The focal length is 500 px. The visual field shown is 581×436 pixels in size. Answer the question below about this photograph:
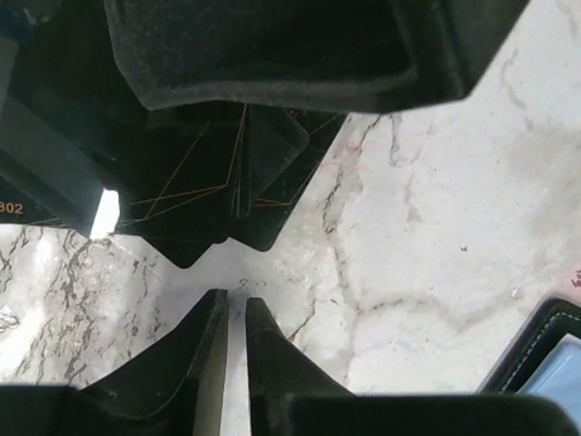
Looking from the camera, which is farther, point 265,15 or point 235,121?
point 235,121

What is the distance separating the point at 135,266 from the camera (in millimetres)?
142

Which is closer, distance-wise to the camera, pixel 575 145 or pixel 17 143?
pixel 17 143

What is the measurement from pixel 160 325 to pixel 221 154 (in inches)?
2.22

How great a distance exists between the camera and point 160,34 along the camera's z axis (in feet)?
0.273

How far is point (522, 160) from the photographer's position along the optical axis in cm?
15.6

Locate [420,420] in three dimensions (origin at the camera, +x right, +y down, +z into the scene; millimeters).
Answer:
(8, 13, 32)

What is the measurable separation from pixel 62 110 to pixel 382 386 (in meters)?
0.132

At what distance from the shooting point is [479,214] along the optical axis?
159 millimetres

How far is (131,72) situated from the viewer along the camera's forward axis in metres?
0.095

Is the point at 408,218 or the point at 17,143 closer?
the point at 17,143

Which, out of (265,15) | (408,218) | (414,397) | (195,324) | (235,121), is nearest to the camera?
(414,397)

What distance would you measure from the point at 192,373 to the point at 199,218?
0.063 meters

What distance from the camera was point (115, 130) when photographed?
12.8cm

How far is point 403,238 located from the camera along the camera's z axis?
0.156 m

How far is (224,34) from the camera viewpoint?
2.92 inches

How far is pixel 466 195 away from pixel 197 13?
0.355 feet

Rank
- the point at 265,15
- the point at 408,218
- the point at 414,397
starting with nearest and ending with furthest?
the point at 414,397 < the point at 265,15 < the point at 408,218

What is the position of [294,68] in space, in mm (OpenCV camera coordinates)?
(0, -19, 63)

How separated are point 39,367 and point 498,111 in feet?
0.520

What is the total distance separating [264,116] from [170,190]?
33mm

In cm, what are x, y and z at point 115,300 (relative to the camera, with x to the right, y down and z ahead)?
(-5.3, 2.5, 14.4)

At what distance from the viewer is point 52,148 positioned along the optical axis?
126mm
